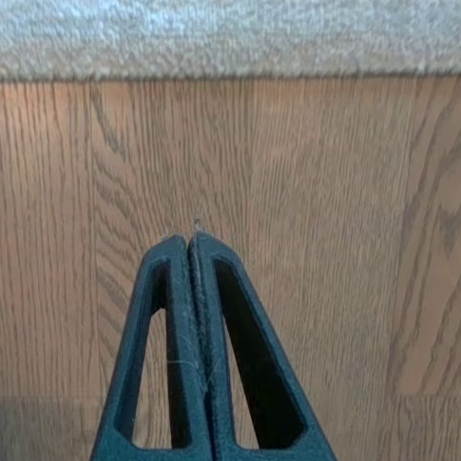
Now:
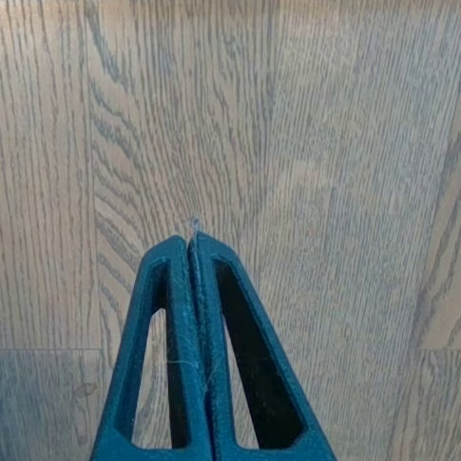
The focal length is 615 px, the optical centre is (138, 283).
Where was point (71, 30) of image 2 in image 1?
[78, 110]
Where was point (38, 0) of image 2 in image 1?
[51, 85]
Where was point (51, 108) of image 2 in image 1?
[60, 176]
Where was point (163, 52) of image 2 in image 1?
[156, 128]
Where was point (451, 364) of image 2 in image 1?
[425, 408]
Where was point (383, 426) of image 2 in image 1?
out of view
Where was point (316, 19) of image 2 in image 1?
[285, 101]
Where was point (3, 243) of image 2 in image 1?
[13, 296]
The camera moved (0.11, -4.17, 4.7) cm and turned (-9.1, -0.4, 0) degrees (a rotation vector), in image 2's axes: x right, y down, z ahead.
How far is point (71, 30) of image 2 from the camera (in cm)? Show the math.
In image 1: (78, 110)
Lens distortion: small
Corrected for the turn = (78, 110) rotated by (9.1, 0.4, 0) degrees = (79, -1)
Disparity in y = -1 - 30 = -31 px
Pixels from centre = -1 - 283 = -284 px
Depth = (focal length * move down - pixels from centre * move ahead) / disparity = (615 * (-4.17) - (-284) * 4.7) / (-31) = (-2564.55 - (-1334.8)) / (-31) = -1229.75 / (-31) = 39.7 cm
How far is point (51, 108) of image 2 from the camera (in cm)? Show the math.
In image 1: (60, 176)
Lens distortion: small
Corrected for the turn = (60, 176) rotated by (9.1, 0.4, 0) degrees = (61, 72)
Disparity in y = 72 - 108 = -36 px
Pixels from centre = 72 - 283 = -211 px
Depth = (focal length * move down - pixels from centre * move ahead) / disparity = (615 * (-4.17) - (-211) * 4.7) / (-36) = (-2564.55 - (-991.7)) / (-36) = -1572.85 / (-36) = 43.7 cm
